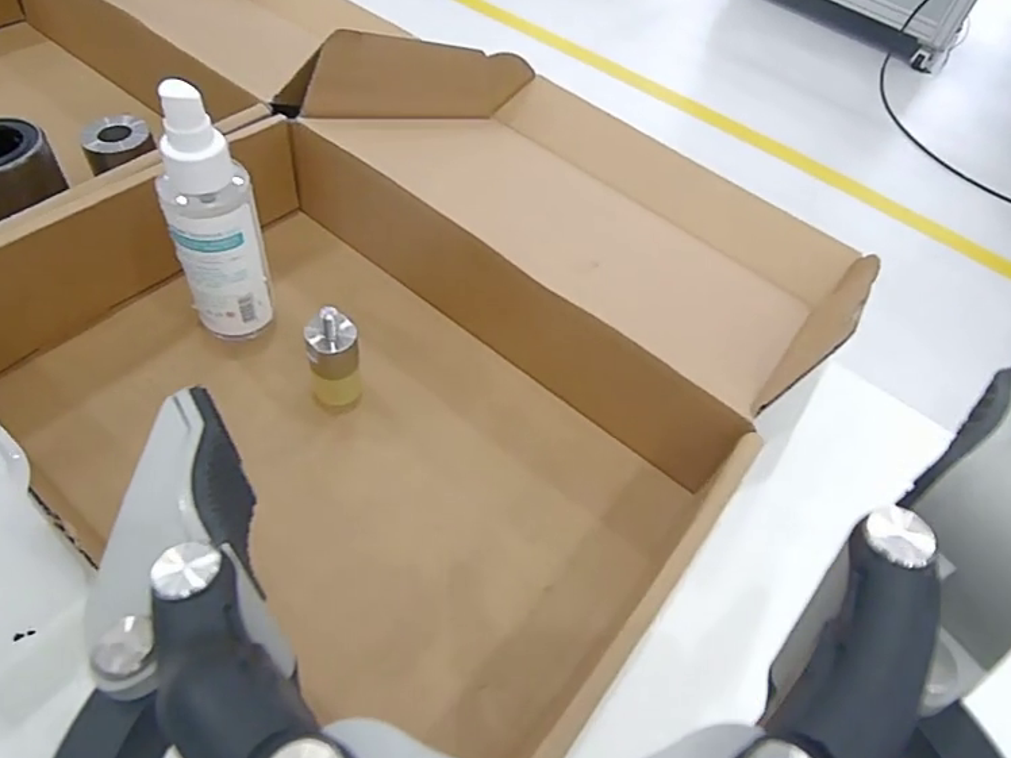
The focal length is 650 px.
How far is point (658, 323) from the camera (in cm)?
34.7
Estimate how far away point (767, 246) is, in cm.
49.9
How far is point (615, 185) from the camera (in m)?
0.53
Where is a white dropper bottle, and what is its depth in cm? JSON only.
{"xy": [200, 187], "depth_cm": 28.5}
